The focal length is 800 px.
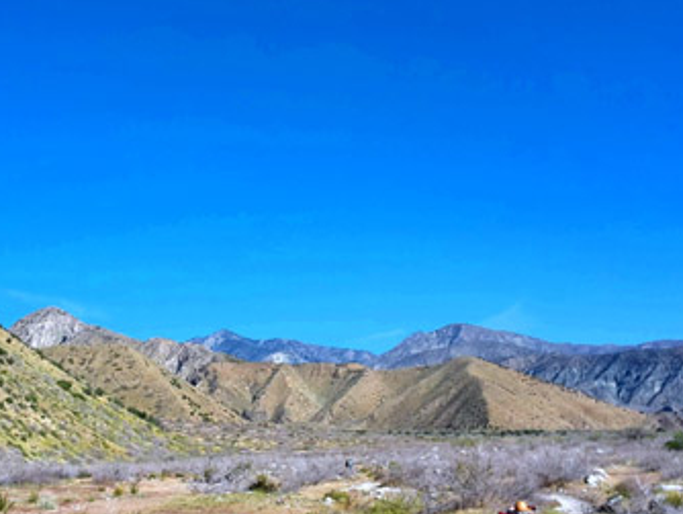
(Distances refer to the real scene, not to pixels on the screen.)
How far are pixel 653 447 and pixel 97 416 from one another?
43.2m

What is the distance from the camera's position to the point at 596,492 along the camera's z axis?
34497 mm

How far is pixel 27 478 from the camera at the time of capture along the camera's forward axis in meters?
37.8

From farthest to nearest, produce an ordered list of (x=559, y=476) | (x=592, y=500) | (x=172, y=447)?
1. (x=172, y=447)
2. (x=559, y=476)
3. (x=592, y=500)

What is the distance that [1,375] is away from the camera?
194 feet

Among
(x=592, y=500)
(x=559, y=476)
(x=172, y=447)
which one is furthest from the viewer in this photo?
(x=172, y=447)

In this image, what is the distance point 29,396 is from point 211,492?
30075 mm

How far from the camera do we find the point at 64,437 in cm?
5650

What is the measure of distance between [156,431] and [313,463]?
3213cm

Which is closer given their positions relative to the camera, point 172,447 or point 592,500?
point 592,500

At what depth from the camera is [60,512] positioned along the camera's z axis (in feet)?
89.1

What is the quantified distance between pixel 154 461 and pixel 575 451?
29.4 meters

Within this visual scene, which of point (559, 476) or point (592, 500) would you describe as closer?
point (592, 500)

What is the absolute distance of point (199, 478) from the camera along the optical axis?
42.7 m

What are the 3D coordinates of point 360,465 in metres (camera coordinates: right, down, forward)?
(1.20, 13.51, 51.22)

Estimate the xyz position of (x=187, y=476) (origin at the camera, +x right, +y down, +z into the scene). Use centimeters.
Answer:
(-901, 1279, 4532)

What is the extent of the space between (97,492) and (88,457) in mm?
22215

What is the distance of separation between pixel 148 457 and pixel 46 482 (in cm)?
2438

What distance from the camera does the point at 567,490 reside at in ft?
115

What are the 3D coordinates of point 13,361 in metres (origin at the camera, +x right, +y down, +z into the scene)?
(-27.55, 8.76, 64.38)

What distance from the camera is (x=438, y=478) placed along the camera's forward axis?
124 ft

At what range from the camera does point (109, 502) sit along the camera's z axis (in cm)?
3017
